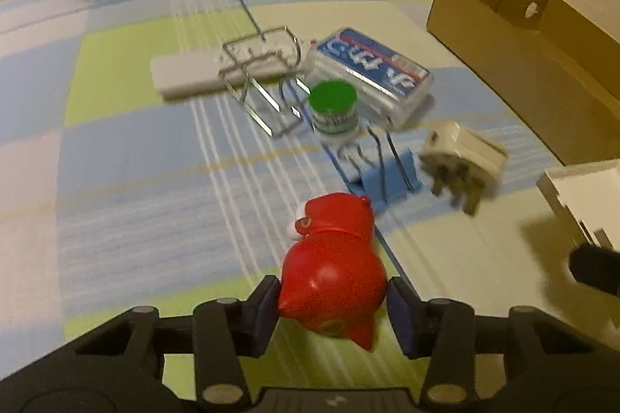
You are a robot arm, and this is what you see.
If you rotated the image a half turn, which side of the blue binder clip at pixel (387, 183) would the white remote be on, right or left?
Right
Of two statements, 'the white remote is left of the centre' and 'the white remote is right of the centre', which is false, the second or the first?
The second
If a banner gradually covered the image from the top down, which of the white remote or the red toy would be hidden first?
The white remote
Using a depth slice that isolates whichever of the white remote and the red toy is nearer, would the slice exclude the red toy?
No
